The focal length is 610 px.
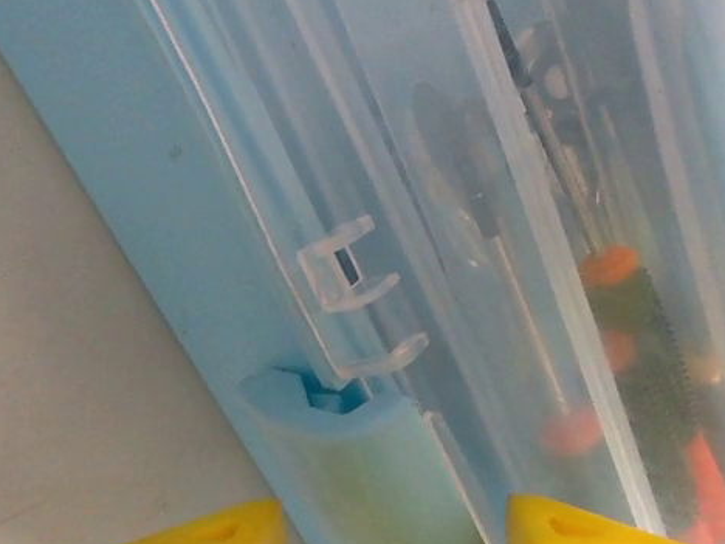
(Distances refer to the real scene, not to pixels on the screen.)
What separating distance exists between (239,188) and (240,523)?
0.150 feet

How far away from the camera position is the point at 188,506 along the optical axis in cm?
14.3

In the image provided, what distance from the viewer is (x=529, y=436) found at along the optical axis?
0.096 metres

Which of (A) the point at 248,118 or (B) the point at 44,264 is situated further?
(B) the point at 44,264

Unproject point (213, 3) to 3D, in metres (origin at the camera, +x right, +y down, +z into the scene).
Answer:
(-0.019, -0.035, 0.081)

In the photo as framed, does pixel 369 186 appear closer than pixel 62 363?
Yes

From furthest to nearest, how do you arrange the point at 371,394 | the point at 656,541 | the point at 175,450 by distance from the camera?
the point at 175,450
the point at 371,394
the point at 656,541

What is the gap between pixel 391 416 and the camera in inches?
3.31

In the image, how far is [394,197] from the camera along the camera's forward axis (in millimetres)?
86

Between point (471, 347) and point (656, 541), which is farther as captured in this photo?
point (471, 347)

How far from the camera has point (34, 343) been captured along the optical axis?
0.417ft

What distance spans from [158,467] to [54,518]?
0.076 feet

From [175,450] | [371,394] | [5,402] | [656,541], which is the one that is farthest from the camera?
[175,450]

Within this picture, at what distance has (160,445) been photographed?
141 mm

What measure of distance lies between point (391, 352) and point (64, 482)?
0.083 m

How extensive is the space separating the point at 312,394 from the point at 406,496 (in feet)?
0.073

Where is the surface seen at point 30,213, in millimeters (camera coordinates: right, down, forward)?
(-70, -12, 131)

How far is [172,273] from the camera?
12.9 centimetres

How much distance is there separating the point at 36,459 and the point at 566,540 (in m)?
0.105

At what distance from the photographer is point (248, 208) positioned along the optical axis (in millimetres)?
87

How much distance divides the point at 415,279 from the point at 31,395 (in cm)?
8.8

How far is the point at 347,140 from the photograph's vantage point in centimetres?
8.4

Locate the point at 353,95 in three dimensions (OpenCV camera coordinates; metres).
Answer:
(-0.001, -0.024, 0.084)
